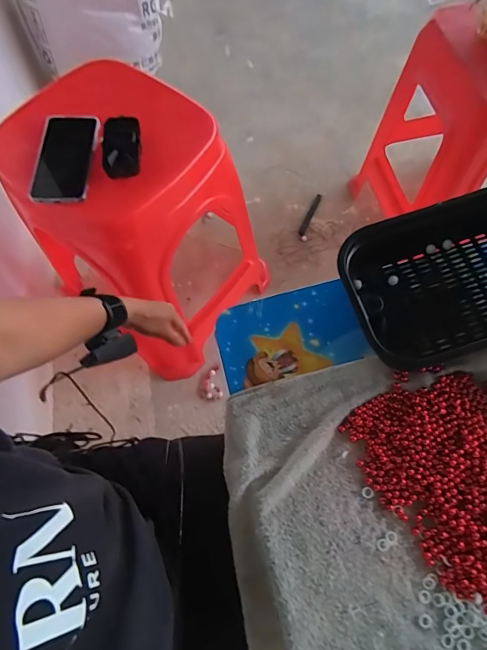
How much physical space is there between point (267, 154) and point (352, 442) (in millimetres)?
1111

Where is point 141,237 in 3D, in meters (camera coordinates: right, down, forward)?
(-0.150, -0.131, 0.658)

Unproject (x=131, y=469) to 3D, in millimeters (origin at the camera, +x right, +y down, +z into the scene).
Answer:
(-129, 173, 493)

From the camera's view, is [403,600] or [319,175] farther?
[319,175]

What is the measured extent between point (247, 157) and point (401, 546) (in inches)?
47.12

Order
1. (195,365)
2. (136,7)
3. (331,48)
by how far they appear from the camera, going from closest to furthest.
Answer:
(195,365) < (136,7) < (331,48)

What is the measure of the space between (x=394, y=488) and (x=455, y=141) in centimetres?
66.1

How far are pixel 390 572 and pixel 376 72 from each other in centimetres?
148.2

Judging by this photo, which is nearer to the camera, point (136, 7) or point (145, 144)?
point (145, 144)

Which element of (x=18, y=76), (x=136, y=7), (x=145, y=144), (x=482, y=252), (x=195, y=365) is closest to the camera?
(x=482, y=252)

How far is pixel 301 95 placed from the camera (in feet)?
4.684

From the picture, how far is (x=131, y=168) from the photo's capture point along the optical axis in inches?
25.47

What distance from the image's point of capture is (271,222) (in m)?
1.250

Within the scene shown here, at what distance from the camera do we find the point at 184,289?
116.7 centimetres

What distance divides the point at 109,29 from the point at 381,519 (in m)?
1.389

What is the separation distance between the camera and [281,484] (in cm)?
42.5

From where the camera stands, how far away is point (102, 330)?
55.2 cm

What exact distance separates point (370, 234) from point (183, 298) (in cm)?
72.1

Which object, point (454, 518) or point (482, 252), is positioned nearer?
point (454, 518)

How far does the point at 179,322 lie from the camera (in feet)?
2.155

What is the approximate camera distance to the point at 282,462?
1.432ft

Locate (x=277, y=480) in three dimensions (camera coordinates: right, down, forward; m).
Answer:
(0.038, 0.168, 0.427)

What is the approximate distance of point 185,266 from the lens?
1218 mm
